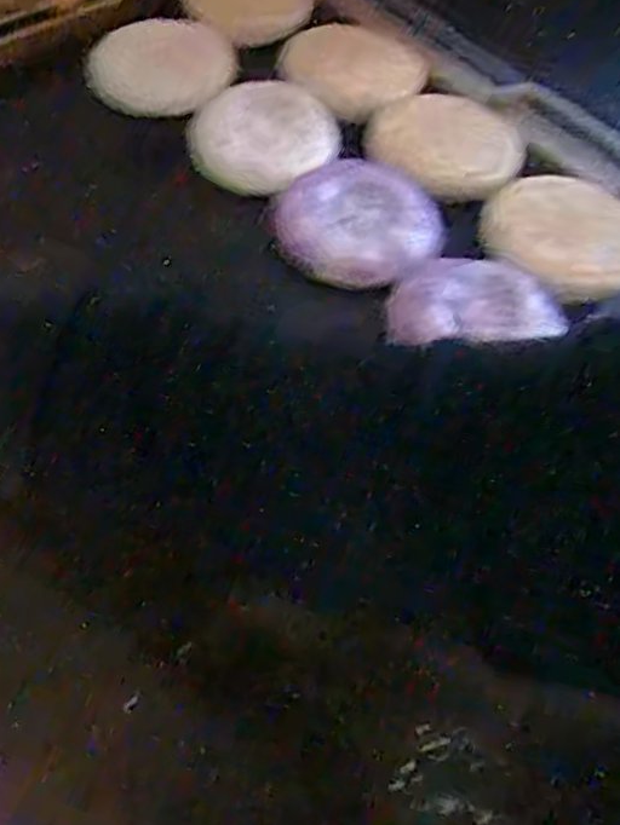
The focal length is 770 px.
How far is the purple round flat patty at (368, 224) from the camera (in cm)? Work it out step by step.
Edges: (271, 224), (443, 224)
Real size ≈ 11.6 cm
Size in the image = 443 − 271 = 172 px
Distance from the camera = focal length × real size / size in the image = 770 × 11.6 / 172 = 51.9 cm
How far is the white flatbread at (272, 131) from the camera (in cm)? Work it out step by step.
Edges: (185, 138), (341, 138)
Real size ≈ 11.4 cm
Size in the image = 341 − 185 = 156 px
Distance from the camera = focal length × real size / size in the image = 770 × 11.4 / 156 = 56.3 cm
